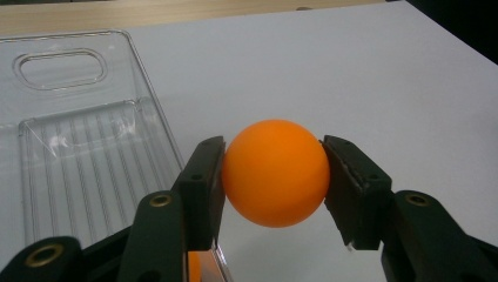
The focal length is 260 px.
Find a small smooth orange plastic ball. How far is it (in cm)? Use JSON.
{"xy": [275, 170], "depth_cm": 7.6}
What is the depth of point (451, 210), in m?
0.246
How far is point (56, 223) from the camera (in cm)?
17.3
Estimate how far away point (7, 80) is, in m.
0.179
